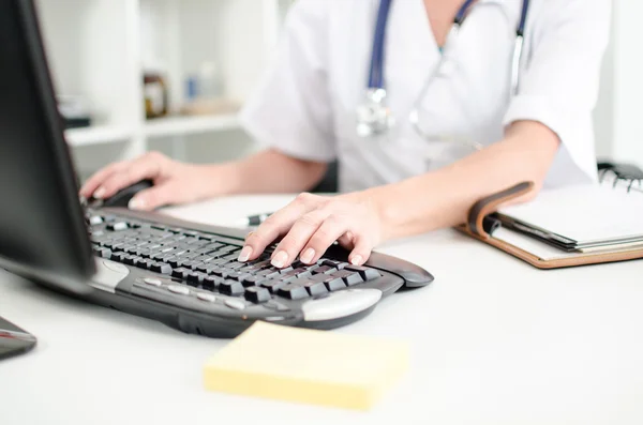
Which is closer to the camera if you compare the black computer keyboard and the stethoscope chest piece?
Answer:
The black computer keyboard.
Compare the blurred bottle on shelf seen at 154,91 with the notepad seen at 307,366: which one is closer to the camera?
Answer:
The notepad.
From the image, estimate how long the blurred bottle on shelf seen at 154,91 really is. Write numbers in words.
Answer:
Nine centimetres.
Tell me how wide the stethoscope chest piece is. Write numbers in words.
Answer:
Five centimetres.
